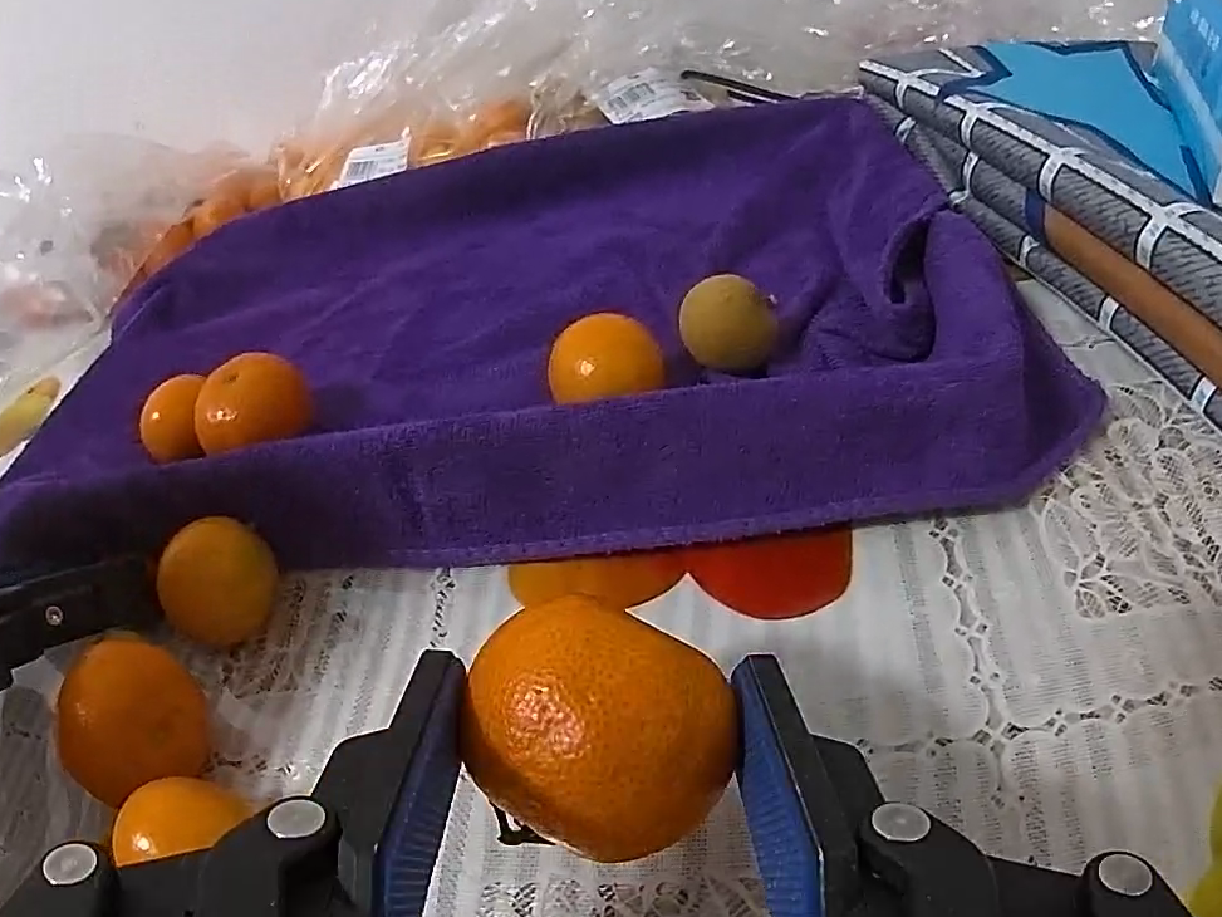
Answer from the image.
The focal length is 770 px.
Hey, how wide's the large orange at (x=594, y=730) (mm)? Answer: 40 mm
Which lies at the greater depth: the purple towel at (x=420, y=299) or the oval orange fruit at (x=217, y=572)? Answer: The purple towel
